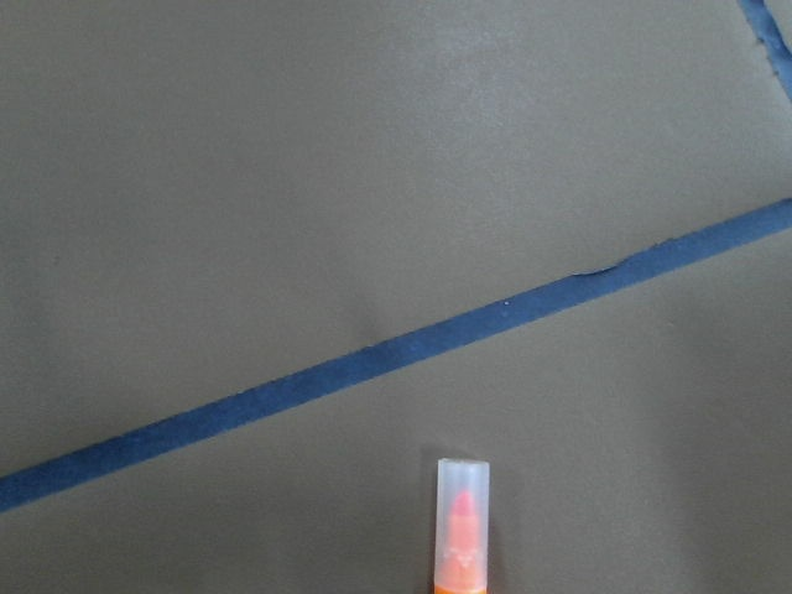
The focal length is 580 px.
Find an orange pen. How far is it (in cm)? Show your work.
Location: (463, 479)
Endpoints: (437, 526), (486, 527)
Apparent size = sqrt((486 - 437)^2 + (527 - 526)^2) = 49 px
Actual size: about 1.5 cm
Depth = focal length * actual size / apparent size = 580 * 1.5 / 49 = 17.8 cm
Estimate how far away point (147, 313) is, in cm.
18.5
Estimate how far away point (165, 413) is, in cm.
18.0
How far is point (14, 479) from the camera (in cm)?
17.4
